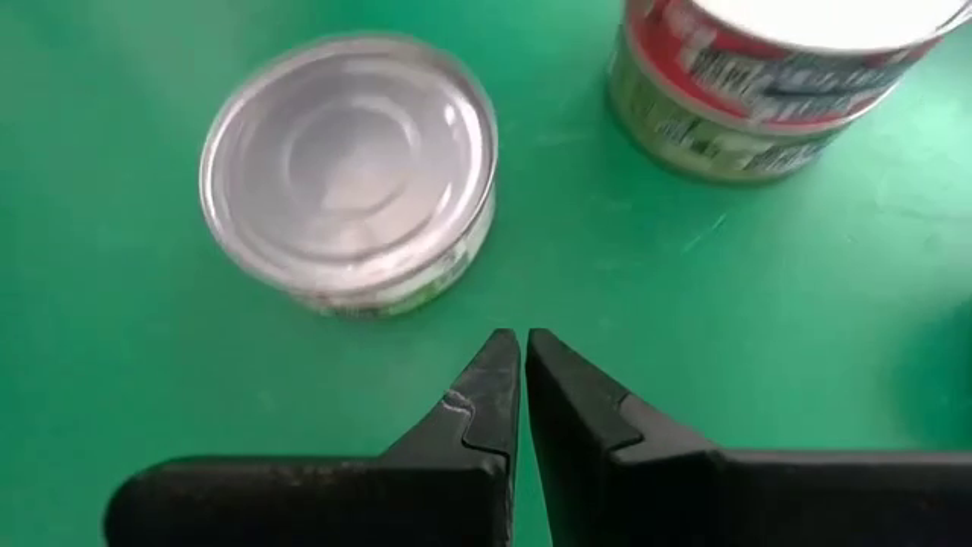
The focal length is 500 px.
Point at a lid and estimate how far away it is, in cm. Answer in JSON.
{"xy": [822, 25], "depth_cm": 11.5}
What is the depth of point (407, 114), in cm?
14.4
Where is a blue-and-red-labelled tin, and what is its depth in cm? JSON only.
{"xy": [784, 61], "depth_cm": 11.7}
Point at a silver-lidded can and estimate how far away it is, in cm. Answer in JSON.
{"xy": [350, 161], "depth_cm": 14.0}
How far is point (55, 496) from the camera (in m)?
0.142
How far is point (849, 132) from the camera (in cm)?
17.4
